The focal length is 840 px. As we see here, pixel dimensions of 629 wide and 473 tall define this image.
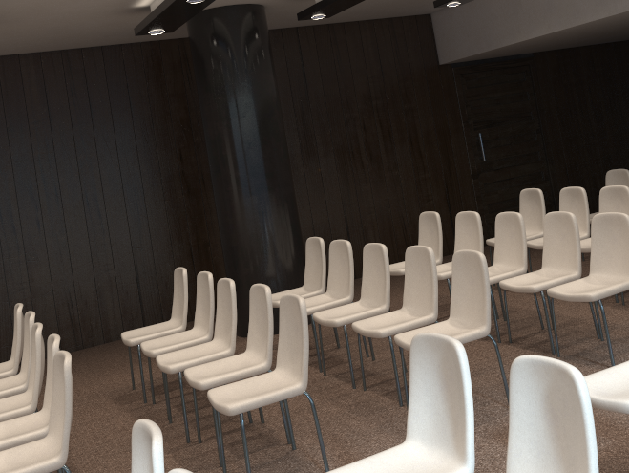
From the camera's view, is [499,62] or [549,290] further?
[499,62]

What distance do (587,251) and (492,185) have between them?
4246mm

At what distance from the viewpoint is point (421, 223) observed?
804 centimetres

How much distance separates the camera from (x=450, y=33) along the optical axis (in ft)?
34.3

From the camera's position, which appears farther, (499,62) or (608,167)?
(608,167)

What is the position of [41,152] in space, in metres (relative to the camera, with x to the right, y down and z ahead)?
(-2.86, -0.89, 8.92)

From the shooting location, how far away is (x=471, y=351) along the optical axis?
6.40 m

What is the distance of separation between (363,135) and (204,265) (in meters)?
2.52

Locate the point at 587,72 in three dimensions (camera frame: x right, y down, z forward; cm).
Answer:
(398, -236, 1183)

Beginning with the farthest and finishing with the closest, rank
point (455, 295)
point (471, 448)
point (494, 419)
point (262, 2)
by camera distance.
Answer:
point (262, 2), point (455, 295), point (494, 419), point (471, 448)

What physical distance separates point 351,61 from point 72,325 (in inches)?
174

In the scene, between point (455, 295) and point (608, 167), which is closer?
point (455, 295)

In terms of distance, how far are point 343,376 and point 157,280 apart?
3.69 meters

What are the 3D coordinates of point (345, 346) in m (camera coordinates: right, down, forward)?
(0.26, 0.90, 7.25)

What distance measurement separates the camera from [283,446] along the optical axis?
5.18 meters

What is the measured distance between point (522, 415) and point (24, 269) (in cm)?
705

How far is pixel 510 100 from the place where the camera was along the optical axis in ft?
37.2

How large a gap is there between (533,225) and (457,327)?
3486 mm

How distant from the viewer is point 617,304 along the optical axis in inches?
273

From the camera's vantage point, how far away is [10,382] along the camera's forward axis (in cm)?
603

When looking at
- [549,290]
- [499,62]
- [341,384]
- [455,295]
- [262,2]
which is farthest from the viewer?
[499,62]

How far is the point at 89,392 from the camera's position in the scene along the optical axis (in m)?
7.33

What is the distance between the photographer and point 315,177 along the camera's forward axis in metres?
10.2
